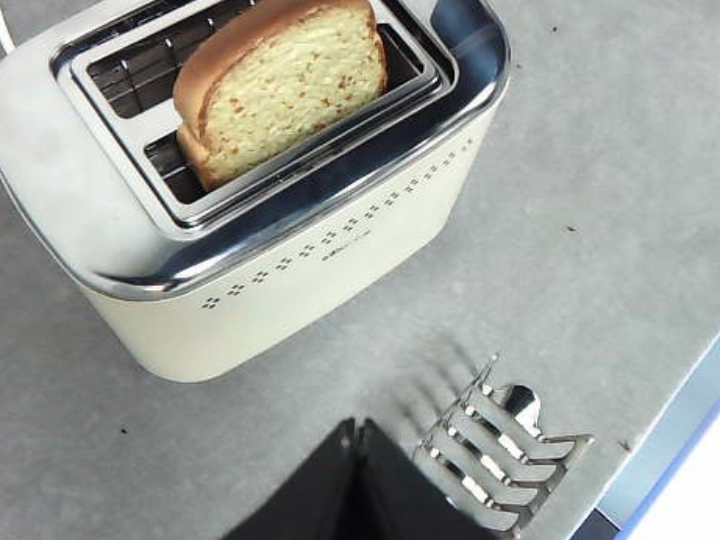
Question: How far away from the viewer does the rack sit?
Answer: Approx. 0.470 m.

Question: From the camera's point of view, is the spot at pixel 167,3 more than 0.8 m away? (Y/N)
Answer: N.

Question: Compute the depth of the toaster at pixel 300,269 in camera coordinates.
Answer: Approx. 0.371 m.

